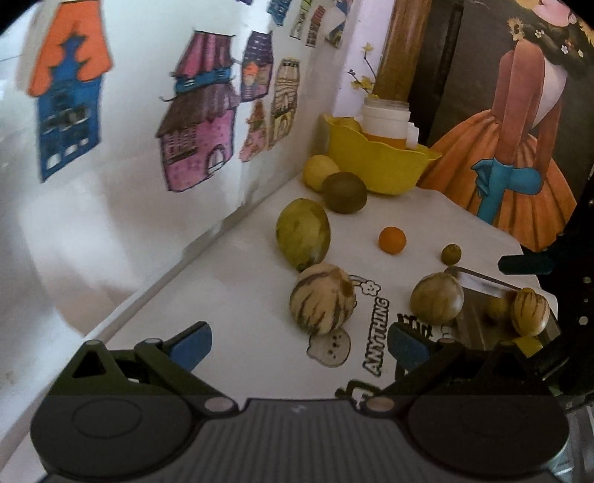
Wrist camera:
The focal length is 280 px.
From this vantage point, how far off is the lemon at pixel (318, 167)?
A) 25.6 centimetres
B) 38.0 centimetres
B
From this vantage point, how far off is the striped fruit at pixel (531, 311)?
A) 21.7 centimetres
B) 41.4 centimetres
A
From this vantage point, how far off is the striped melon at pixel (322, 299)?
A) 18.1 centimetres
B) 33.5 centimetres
A
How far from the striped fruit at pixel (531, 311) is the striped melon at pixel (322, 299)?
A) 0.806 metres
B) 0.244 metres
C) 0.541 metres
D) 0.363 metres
B
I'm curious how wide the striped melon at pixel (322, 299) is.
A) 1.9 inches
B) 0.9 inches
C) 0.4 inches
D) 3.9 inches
A
